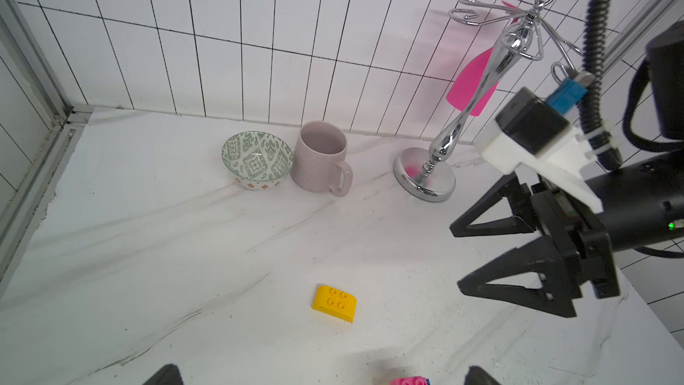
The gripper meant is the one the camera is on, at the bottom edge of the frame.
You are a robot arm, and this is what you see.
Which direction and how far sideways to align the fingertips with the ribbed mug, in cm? Left 0.7 centimeters
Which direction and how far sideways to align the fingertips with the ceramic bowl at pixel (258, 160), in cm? Left 12.4 centimeters
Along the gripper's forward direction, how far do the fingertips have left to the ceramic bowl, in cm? Around 42.8 centimeters
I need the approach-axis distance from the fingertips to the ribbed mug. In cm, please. Around 38.5 centimeters
